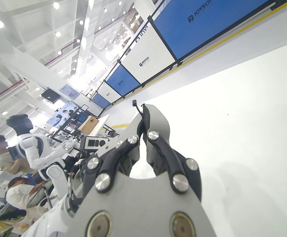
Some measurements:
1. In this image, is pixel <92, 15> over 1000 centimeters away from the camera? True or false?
False
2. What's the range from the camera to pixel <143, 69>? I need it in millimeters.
2789 millimeters
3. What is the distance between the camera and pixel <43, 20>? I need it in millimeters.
3707 millimeters
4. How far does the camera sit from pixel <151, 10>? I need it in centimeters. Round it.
459 centimeters
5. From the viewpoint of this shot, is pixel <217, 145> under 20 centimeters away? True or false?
False
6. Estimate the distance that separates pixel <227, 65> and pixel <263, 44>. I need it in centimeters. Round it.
35 centimeters
